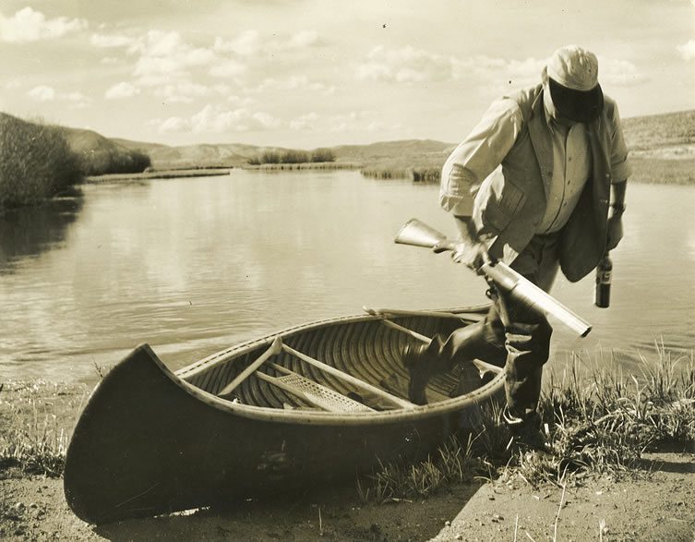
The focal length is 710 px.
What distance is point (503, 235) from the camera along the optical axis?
3.48 metres

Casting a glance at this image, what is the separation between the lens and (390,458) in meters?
3.64

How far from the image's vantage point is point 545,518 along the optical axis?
126 inches

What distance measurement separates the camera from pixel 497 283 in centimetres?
337

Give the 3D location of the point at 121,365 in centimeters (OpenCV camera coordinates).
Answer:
(-90, 37, 280)

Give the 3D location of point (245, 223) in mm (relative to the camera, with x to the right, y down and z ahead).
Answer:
(-2481, -1140, 17078)

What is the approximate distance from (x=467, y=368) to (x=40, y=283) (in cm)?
754

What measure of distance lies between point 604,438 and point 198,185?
31.1 meters

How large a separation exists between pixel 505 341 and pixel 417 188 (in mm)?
19476

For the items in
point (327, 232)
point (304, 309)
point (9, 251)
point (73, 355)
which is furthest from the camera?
point (327, 232)

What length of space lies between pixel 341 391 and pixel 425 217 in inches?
414

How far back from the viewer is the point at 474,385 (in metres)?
5.18

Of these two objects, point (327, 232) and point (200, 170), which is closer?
point (327, 232)

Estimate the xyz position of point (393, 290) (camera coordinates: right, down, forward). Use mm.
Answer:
(661, 278, 10102)

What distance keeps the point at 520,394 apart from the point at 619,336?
4704 mm

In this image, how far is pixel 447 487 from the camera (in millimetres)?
3617

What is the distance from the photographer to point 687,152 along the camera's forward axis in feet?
44.3

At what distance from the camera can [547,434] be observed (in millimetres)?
3643

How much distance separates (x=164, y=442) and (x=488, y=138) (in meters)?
1.99

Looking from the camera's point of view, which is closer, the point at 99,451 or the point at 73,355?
the point at 99,451

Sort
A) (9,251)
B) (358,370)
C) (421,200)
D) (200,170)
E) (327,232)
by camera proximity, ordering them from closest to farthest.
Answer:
(358,370) → (9,251) → (327,232) → (421,200) → (200,170)

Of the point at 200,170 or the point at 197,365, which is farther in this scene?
the point at 200,170

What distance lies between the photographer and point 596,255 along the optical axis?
11.8 ft
